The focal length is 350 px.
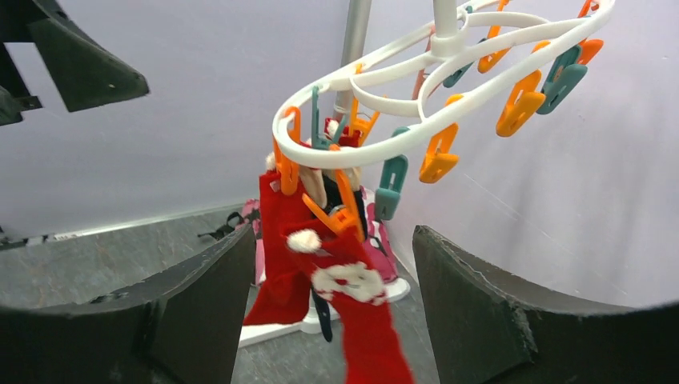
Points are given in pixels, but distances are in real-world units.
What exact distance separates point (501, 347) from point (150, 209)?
2.806 ft

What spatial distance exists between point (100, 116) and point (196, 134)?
17.3 centimetres

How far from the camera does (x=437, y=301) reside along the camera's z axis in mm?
113

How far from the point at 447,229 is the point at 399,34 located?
382 mm

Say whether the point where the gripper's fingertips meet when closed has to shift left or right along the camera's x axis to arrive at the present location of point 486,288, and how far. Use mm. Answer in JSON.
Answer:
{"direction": "right", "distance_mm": 36}

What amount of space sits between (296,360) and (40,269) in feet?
1.552

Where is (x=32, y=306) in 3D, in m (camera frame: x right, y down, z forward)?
(-0.475, 0.177, 0.534)

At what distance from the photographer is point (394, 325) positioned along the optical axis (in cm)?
59.2

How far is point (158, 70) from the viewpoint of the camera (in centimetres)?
64.1

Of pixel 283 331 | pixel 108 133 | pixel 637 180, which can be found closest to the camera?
pixel 637 180

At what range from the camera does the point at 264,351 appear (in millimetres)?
525

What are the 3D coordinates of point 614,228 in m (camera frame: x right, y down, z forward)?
(0.317, 0.040, 0.393)

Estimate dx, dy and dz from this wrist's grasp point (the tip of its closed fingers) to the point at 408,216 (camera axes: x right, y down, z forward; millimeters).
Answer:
(149, 32, 572)

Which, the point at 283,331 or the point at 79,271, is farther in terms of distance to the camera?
the point at 79,271

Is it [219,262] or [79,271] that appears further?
[79,271]

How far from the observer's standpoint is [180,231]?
0.708m

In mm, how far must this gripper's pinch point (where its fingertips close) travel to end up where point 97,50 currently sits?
214

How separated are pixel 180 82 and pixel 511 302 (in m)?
0.729

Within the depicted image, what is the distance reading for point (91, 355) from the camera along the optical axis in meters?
0.053

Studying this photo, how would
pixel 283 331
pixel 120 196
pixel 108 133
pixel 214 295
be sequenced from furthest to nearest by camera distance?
pixel 120 196, pixel 108 133, pixel 283 331, pixel 214 295

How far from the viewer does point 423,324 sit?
0.601 meters

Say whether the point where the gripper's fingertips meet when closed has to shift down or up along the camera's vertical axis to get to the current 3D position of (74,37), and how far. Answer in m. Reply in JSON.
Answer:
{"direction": "up", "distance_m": 0.122}

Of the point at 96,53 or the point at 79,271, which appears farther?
the point at 79,271

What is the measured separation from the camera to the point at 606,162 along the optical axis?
1.280 ft

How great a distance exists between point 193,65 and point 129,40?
10.9 cm

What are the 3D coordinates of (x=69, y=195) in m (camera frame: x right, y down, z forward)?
(-0.542, 0.005, 0.691)

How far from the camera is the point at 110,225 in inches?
28.23
